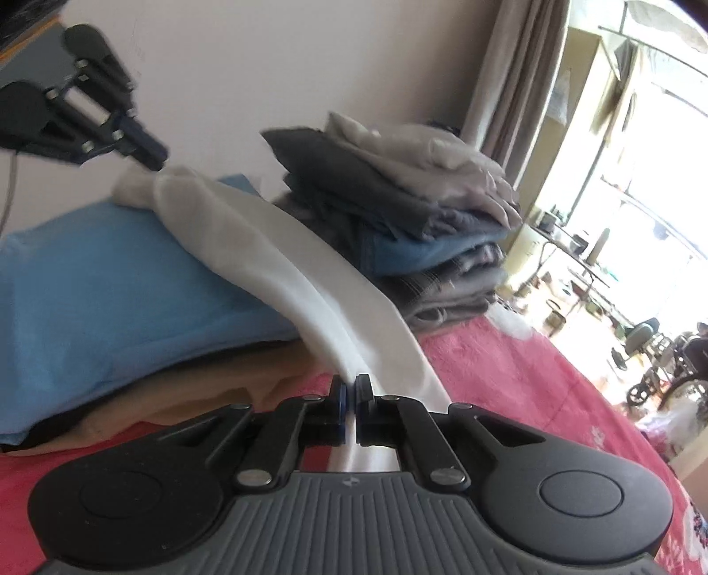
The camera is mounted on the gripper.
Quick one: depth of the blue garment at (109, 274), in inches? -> 7.1 inches
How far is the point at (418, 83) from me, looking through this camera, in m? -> 1.131 metres
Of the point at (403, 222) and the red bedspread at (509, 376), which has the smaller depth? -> the point at (403, 222)
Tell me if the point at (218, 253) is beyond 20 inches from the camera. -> no
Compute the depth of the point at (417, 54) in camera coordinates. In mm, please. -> 1027 millimetres
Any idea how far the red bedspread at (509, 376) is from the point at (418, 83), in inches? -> 49.8 inches
